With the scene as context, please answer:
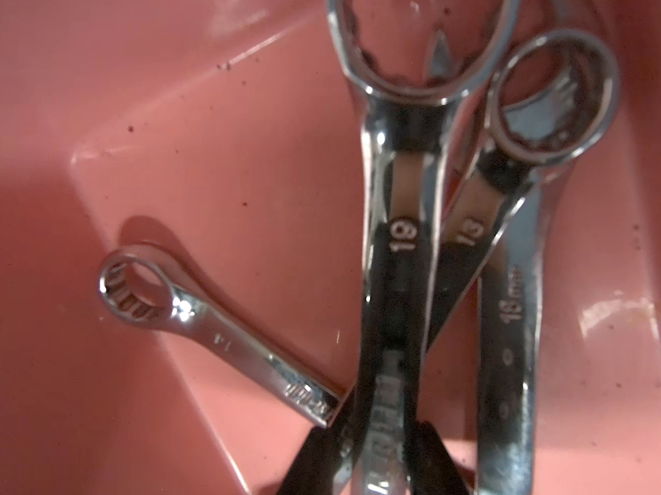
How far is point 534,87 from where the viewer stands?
0.208 feet

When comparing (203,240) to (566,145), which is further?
(203,240)

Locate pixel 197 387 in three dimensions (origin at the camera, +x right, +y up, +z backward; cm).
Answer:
(-4.0, -4.0, -11.3)

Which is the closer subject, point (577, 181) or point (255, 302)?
point (577, 181)

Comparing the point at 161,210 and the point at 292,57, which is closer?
the point at 292,57

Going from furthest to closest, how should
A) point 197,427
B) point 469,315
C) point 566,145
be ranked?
point 197,427, point 469,315, point 566,145

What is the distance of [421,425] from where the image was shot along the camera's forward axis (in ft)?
0.286

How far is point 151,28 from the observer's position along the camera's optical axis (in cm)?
7.8

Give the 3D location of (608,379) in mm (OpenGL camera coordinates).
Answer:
(68, -30, -76)

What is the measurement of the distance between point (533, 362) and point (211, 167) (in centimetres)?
9.0

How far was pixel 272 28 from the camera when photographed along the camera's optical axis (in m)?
0.074

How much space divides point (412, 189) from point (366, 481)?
0.070 metres

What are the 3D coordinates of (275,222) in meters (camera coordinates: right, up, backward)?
(-0.013, 0.006, -0.089)

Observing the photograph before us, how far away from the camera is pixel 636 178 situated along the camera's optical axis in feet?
0.207

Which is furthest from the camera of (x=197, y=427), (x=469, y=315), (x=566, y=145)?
(x=197, y=427)

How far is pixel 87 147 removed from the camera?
0.097 m

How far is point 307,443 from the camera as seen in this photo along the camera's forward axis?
0.281ft

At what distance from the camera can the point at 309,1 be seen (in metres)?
0.070

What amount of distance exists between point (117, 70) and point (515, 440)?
0.125m

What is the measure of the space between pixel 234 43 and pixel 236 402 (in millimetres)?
92

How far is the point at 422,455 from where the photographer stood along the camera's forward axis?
0.258ft

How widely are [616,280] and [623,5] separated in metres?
0.051

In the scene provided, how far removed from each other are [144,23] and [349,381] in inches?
3.64
